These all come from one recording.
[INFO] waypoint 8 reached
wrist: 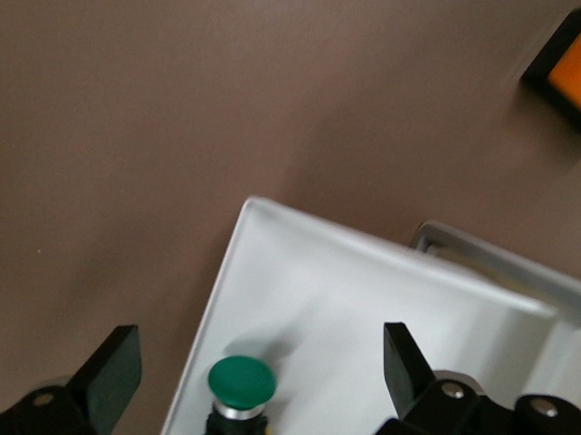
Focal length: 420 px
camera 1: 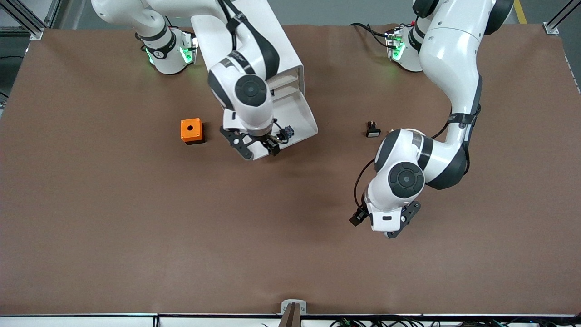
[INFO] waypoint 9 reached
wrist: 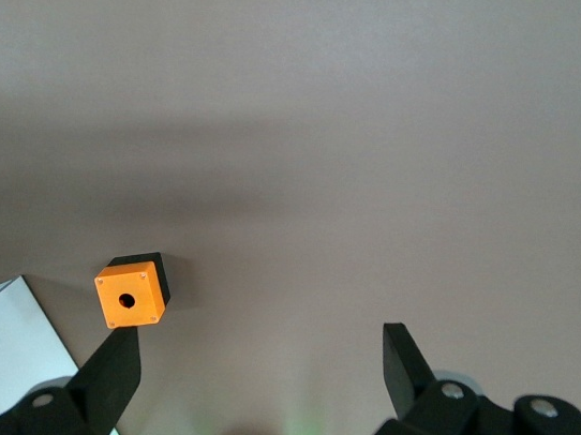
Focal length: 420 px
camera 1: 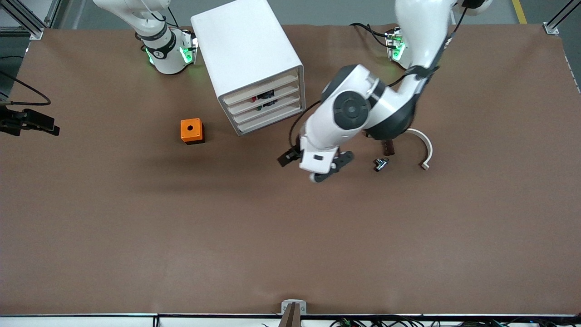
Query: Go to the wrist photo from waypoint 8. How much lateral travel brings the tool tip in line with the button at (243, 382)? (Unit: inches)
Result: 0.5 left
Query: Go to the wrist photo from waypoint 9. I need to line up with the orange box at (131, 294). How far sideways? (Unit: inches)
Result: 7.7 left
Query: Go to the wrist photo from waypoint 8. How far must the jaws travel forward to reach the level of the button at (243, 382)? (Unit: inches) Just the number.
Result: 2.2
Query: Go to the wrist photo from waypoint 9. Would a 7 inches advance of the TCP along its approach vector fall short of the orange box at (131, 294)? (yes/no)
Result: Yes
